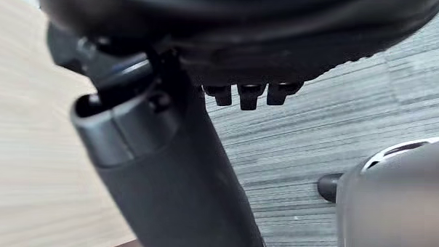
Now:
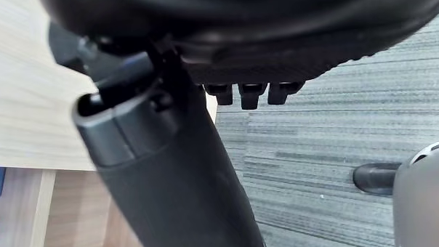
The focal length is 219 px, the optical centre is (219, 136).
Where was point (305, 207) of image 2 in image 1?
[284, 232]
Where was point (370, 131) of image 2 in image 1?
[321, 145]
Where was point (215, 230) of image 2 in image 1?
on the gripper
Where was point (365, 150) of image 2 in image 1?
[322, 164]
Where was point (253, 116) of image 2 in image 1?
hidden
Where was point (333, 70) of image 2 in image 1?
hidden
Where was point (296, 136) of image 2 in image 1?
[258, 163]
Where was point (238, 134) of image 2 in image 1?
hidden
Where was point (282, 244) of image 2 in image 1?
out of view
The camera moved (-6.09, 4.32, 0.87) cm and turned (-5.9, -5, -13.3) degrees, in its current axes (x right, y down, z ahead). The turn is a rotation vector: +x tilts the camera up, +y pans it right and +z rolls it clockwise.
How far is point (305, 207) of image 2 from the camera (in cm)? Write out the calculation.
Match in image 1: (284, 232)
Lens distortion: small
With the camera's turn undone = (284, 232) rotated by (5.9, 5, 13.3) degrees = (281, 222)
Disparity in x = 281 - 305 = -24 px
Pixels from centre = 281 - 219 = 62 px
Depth = (focal length × move right - pixels from centre × move ahead) / disparity = (219 × (-6.09) - 62 × 0.87) / (-24) = (-1333.71 - 53.94) / (-24) = -1387.65 / (-24) = 57.8 cm
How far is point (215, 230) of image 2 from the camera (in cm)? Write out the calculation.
Match in image 1: it moves with the camera, so can't triangulate
Depth ≈ 6.5 cm
